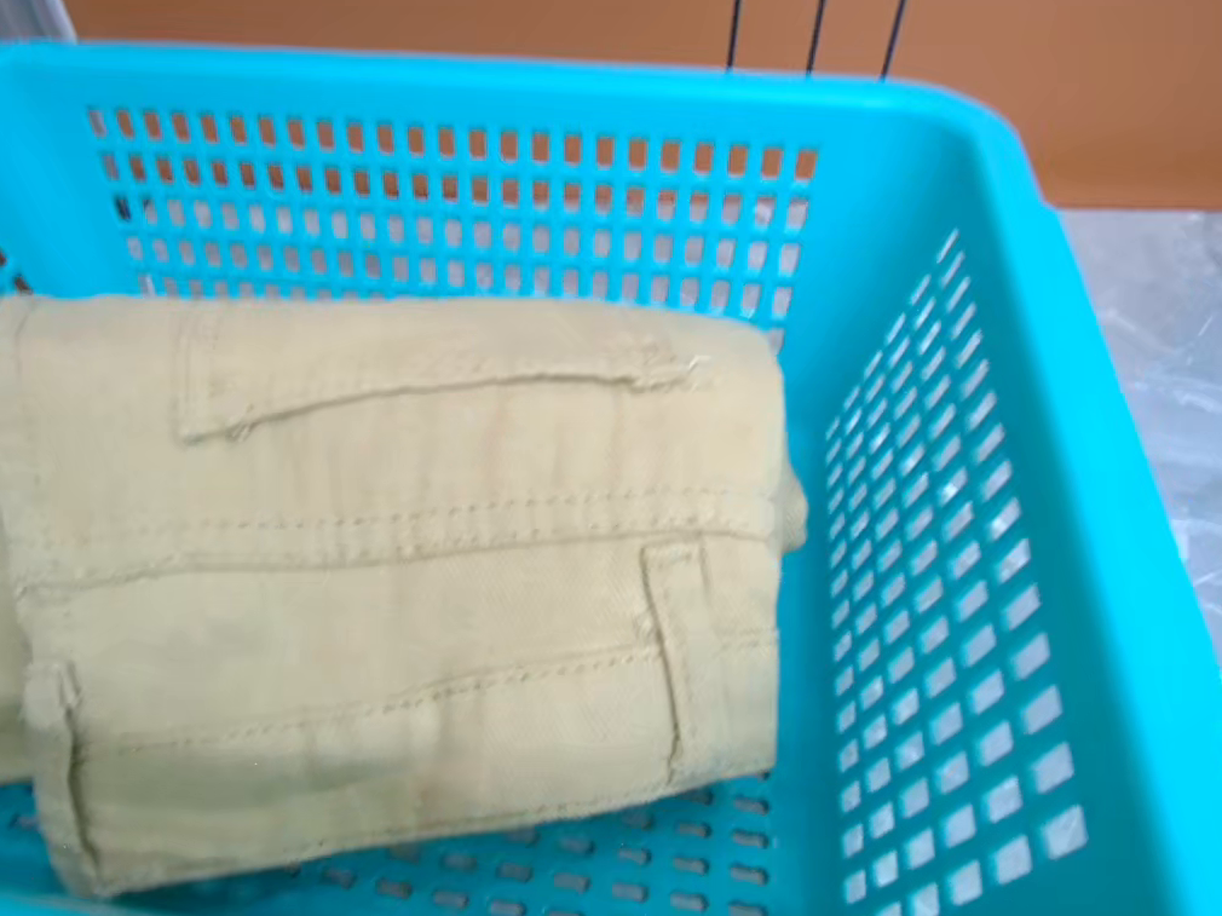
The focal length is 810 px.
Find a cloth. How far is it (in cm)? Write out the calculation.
Location: (379, 554)
Edge pixels: (286, 863), (290, 303)
Size in the image = √((290 − 286)² + (863 − 303)²) = 560 px
Actual size ≈ 13.3 cm
Distance = focal length × actual size ÷ size in the image = 810 × 13.3 ÷ 560 = 19.2 cm
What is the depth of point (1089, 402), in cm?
16.0
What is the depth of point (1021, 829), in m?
0.138
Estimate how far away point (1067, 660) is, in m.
0.137
